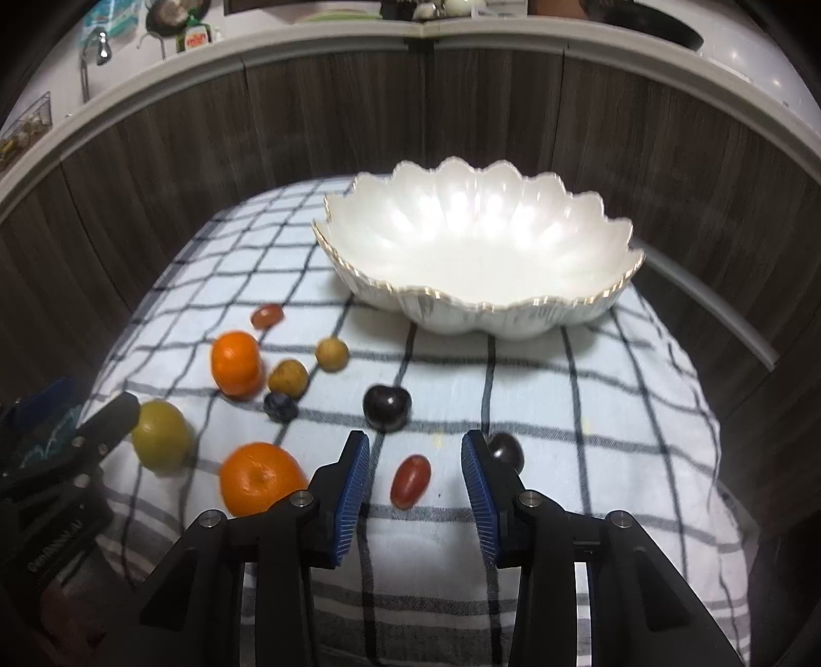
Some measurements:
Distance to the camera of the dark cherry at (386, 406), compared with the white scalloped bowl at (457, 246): closer.
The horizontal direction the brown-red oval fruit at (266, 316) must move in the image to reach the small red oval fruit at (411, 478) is right.
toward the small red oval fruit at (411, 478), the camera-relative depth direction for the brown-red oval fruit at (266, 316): closer
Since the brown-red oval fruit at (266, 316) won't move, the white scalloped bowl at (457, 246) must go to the left in the image to meet it.
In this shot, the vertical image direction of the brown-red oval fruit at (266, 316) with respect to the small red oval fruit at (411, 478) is up.
